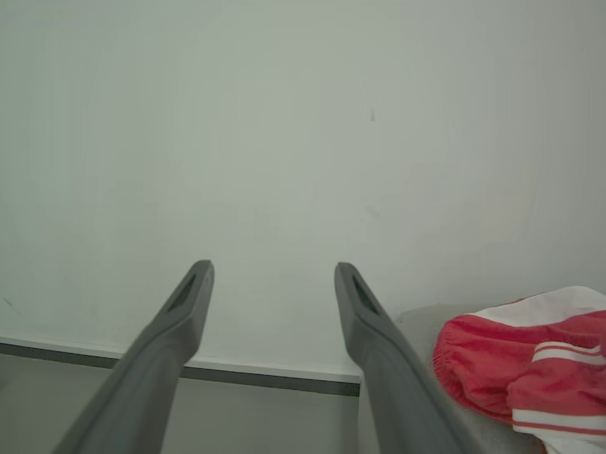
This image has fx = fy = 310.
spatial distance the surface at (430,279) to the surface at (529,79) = 34.1 cm
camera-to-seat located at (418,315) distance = 45.2 cm
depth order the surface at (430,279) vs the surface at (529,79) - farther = The surface at (430,279)
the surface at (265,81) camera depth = 50.1 cm
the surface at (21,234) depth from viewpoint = 63.1 cm
